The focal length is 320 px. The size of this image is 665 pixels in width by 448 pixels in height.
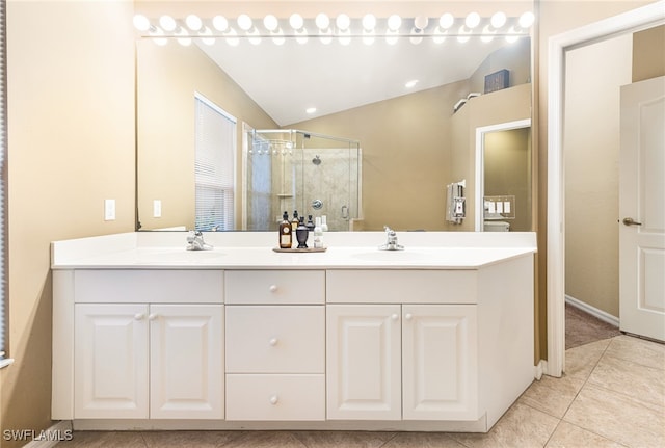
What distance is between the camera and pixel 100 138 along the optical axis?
163 centimetres

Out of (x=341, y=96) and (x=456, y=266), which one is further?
(x=341, y=96)

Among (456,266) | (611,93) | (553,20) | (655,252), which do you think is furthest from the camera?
(611,93)

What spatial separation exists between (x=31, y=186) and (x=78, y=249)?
1.10ft

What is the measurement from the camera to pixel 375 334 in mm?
1357

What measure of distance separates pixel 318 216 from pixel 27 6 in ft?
5.04

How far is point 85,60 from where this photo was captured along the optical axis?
1.53 metres

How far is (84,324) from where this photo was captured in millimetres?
1371

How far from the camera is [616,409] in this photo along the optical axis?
1.63m

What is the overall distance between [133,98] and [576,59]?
396 centimetres

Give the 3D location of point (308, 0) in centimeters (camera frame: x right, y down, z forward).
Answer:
(-15, -133, 189)

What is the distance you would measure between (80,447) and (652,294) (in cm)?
375

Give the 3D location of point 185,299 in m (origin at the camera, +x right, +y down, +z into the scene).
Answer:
(-0.63, 0.33, 1.37)

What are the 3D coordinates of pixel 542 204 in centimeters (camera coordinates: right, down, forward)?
(125, -12, 189)

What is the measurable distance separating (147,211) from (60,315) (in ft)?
2.41

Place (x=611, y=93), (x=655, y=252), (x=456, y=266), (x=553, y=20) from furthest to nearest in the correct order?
(x=611, y=93)
(x=655, y=252)
(x=553, y=20)
(x=456, y=266)

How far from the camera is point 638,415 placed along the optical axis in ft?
5.20

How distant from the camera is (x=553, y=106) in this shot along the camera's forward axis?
6.04 ft

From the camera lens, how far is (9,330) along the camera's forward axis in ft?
3.99

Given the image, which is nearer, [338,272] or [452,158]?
[338,272]

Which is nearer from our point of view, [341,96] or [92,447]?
[92,447]

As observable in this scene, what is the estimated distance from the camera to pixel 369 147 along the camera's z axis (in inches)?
76.4

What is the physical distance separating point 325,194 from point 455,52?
1150mm
